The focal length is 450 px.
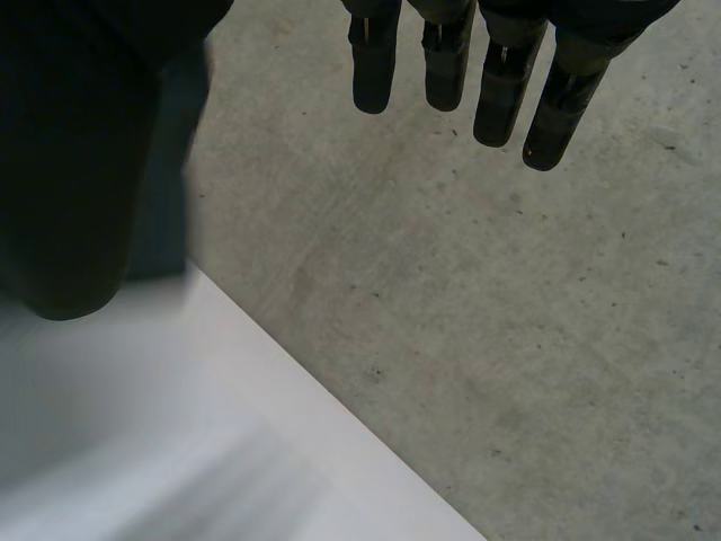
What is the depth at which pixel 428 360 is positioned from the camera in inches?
25.85

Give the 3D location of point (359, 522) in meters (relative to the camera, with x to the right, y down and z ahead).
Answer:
(0.004, 0.287, 0.495)

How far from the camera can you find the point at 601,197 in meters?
0.584

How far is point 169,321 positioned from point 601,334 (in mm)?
570

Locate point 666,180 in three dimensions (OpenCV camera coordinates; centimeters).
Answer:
(39.6, -11.0, 56.1)

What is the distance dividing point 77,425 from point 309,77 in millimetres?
569

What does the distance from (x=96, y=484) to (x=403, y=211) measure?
49.1 cm

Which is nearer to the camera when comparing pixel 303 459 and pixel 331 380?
pixel 303 459

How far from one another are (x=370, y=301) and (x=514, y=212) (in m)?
0.245

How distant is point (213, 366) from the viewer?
21.85 inches

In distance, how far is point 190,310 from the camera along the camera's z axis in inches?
24.87

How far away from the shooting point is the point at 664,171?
1.844 ft

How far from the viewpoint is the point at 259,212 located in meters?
0.732

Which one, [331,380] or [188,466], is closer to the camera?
[188,466]

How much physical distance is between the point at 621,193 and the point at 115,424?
637 mm

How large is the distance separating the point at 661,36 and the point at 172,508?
0.756m

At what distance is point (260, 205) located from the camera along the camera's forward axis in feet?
2.399

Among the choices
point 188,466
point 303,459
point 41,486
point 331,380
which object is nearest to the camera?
point 41,486

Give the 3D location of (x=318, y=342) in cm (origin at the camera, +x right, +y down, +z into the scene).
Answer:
(-6.1, 12.0, 70.8)

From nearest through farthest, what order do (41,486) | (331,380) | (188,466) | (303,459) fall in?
1. (41,486)
2. (188,466)
3. (303,459)
4. (331,380)

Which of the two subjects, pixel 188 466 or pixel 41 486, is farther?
pixel 188 466

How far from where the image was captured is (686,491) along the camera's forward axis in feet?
1.850

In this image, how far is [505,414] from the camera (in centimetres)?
62.7
